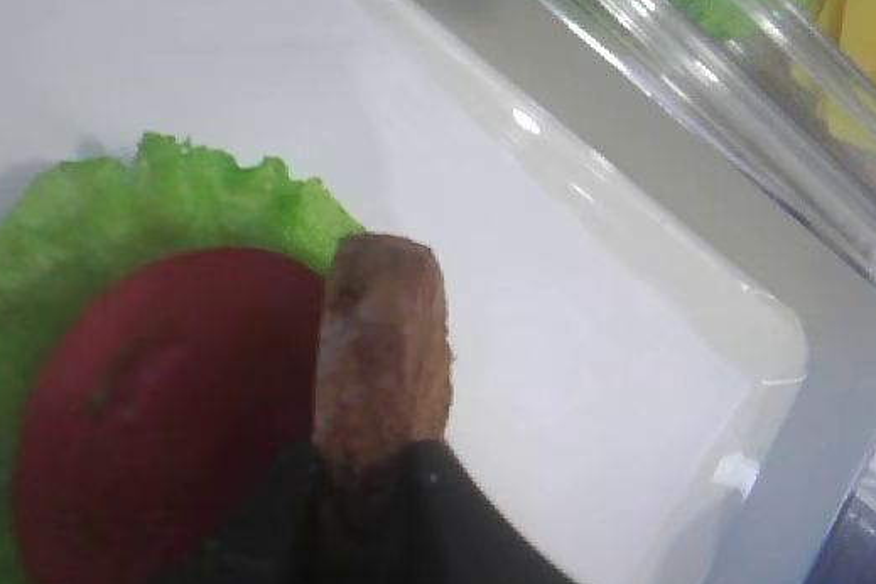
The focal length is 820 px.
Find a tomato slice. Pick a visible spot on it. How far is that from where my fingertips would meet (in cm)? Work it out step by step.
Where the fingertips would meet: at (364, 504), depth ~ 12.2 cm
Tomato slice: at (178, 387), depth ~ 15.5 cm
Ahead = object depth - fingertip depth = 15.5 - 12.2 = 3.3 cm
Right of the fingertips ~ -3.5 cm
Down from the fingertips ~ -1.5 cm
Distance = sqrt(ahead**2 + right**2 + down**2) = sqrt(3.3**2 + (-3.5)**2 + (-1.5)**2) = 5.0 cm
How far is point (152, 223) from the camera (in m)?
0.186
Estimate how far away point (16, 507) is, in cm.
15.5
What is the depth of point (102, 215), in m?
0.182
